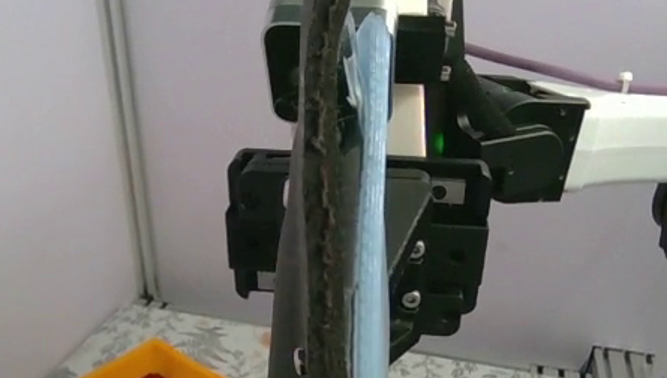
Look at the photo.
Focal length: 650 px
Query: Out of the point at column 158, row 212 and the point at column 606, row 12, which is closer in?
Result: the point at column 606, row 12
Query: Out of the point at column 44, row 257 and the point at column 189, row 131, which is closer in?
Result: the point at column 44, row 257
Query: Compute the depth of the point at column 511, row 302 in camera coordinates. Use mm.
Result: approximately 952 mm
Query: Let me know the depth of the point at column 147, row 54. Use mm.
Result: approximately 958 mm
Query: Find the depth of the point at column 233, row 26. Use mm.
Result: approximately 909 mm
